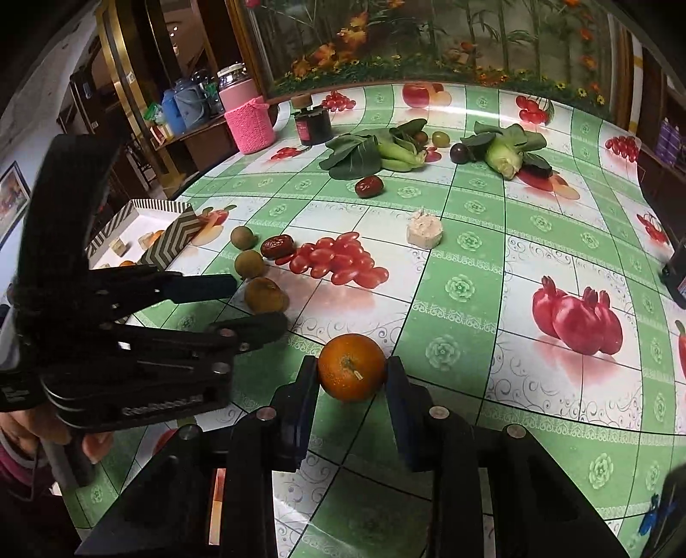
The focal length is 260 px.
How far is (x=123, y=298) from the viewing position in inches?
4.37

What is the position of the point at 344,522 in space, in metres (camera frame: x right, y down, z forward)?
(-0.003, 0.110, 0.094)

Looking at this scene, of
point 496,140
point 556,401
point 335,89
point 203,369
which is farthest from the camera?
point 335,89

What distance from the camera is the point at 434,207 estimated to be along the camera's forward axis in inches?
8.76

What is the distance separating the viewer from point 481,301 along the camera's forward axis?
0.158 metres

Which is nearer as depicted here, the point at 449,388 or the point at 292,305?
the point at 449,388

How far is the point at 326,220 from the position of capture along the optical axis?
23.6cm

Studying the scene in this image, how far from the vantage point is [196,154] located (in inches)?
51.09

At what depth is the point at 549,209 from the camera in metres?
0.202

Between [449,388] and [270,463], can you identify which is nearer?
[270,463]

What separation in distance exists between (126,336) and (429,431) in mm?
123

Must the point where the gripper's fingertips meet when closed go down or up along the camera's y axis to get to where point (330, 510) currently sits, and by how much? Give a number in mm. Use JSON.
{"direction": "down", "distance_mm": 70}

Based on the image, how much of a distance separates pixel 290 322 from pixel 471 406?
124 mm

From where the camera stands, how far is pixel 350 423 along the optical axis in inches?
5.06

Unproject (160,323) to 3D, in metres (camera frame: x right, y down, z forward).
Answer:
(-0.176, 0.026, 0.197)

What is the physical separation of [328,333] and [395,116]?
1.391ft

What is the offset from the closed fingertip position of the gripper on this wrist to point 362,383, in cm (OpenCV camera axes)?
(0.4, -0.1, -2.6)

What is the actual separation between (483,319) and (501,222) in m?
0.105

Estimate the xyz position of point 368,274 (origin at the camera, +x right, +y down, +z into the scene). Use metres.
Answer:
(0.013, -0.015, 0.187)

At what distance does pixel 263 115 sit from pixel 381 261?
40.3 cm

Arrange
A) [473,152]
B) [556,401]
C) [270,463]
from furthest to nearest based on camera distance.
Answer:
[473,152]
[556,401]
[270,463]

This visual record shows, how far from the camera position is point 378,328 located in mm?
160

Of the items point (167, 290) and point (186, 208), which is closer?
point (167, 290)

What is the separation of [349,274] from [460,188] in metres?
0.155

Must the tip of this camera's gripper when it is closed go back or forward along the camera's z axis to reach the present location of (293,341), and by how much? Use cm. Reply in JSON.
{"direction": "forward", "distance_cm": 3.6}

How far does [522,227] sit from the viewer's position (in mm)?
192

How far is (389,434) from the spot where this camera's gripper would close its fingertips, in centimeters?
4.0
